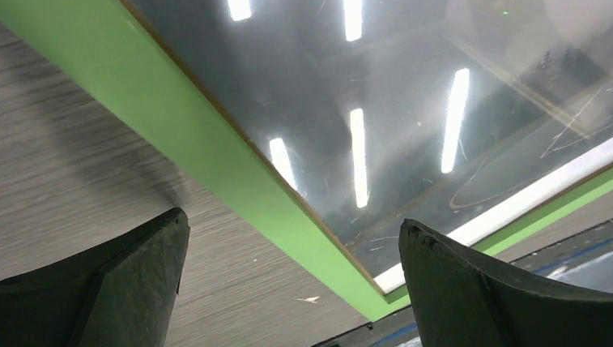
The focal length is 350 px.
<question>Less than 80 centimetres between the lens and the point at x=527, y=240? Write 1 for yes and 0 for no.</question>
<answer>1</answer>
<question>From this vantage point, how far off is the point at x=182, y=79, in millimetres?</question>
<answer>106 millimetres.</answer>
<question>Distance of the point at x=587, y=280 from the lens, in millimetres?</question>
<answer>536 millimetres.</answer>
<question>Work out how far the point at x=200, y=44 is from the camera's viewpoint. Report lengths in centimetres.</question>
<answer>10.4 centimetres.</answer>
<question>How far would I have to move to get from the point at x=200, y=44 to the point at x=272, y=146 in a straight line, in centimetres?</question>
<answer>5.0 centimetres.</answer>
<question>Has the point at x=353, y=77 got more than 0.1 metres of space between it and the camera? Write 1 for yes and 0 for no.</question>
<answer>1</answer>
